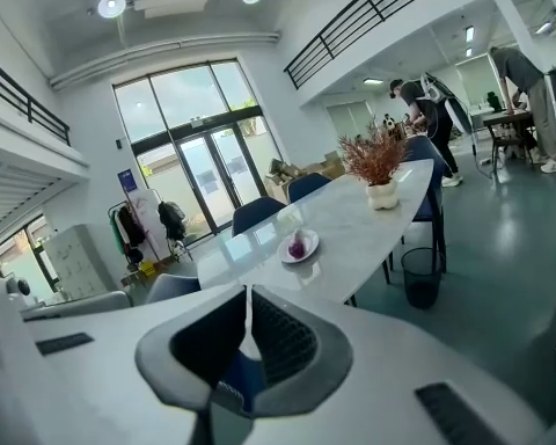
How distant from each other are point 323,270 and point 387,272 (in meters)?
1.014

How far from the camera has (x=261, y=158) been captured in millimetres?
4640

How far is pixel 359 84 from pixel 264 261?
6.136 metres

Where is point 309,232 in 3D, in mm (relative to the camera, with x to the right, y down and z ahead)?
(113, 35, 626)

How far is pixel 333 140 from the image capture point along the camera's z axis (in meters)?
5.481

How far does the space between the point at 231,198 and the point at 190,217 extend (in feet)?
3.635

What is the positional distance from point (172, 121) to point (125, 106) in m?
1.287

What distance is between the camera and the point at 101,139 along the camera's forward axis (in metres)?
2.381

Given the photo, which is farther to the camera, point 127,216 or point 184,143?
point 184,143

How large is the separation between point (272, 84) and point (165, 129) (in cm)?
338.1

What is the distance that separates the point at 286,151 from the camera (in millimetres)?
4642

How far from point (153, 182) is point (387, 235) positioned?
437.6cm

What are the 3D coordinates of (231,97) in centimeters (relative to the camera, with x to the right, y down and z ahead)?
(-123.8, -349.2, 406.4)

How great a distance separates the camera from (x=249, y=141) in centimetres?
444.7

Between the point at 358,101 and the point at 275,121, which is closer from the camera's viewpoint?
the point at 275,121

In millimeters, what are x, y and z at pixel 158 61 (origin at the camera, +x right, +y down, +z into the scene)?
(-2812, -3898, 2596)

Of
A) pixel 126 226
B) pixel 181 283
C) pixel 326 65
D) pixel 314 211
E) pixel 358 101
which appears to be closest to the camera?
pixel 181 283

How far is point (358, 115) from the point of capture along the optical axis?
6135 mm

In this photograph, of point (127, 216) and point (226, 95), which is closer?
point (127, 216)

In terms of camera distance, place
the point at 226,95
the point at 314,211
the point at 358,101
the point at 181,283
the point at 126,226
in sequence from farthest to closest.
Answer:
the point at 358,101 → the point at 226,95 → the point at 126,226 → the point at 314,211 → the point at 181,283

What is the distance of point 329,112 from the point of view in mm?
5391

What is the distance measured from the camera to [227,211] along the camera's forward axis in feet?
13.949

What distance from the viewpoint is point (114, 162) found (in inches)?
102.91
